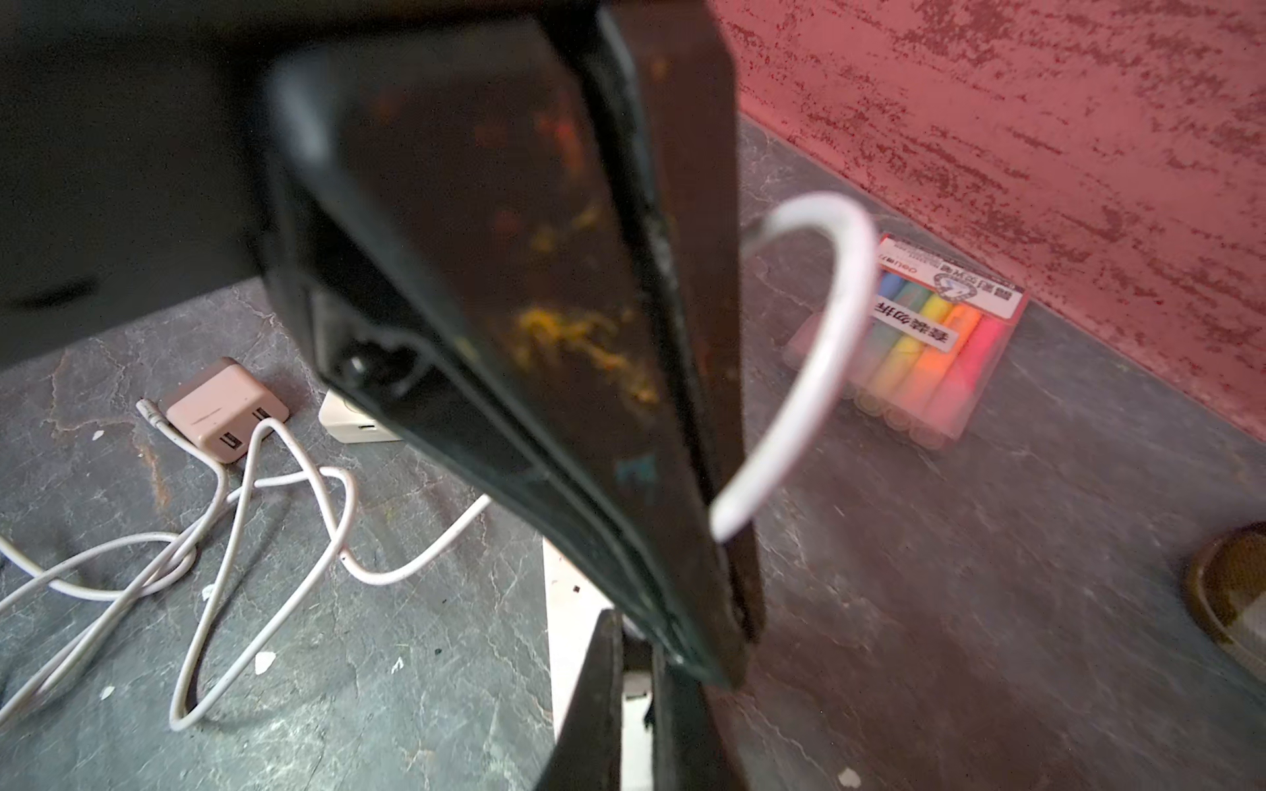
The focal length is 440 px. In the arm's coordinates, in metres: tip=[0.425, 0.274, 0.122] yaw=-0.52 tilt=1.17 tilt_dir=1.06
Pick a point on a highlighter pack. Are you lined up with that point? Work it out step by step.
Highlighter pack: pixel (947, 314)
Spot straight below the gripper: (628, 640)
Gap right in the image ≈ 0.192 m
Gap up in the image ≈ 0.186 m
Image right, in the arm's axes = (cos(yaw), sin(yaw)) = (cos(-0.52), sin(-0.52)) = (0.868, -0.497)
Image up, in the arm's axes = (-sin(yaw), cos(yaw)) = (0.497, 0.868)
Move = gap right × image right + gap up × image up = 0.192 × (0.868, -0.497) + 0.186 × (0.497, 0.868) = (0.259, 0.066) m
New position = tip + move = (0.425, 0.274) + (0.259, 0.066) = (0.684, 0.340) m
Distance to move = √(0.259² + 0.066²) = 0.267 m
Lined up (within 0.02 m)? 0.267 ≥ 0.02, so no
